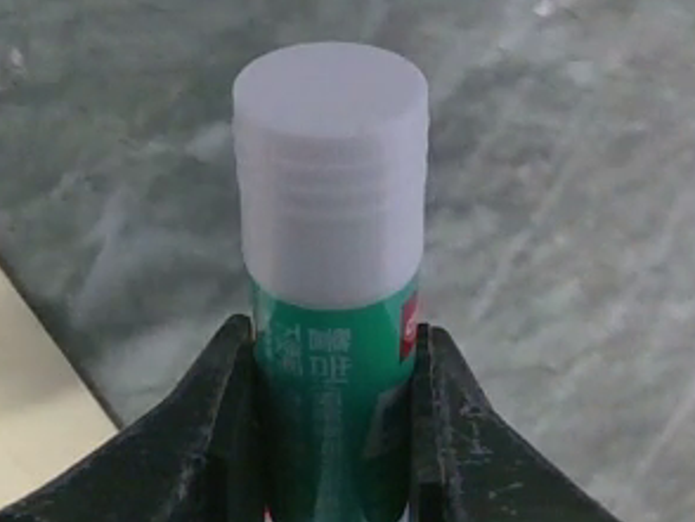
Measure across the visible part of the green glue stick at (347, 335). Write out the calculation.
True span: about 1.7 cm
Opposite edges: (258, 335), (414, 335)
Span in pixels = 414 - 258 = 156 px
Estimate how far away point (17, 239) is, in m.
0.138
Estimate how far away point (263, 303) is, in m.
0.111
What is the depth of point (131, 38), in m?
0.132
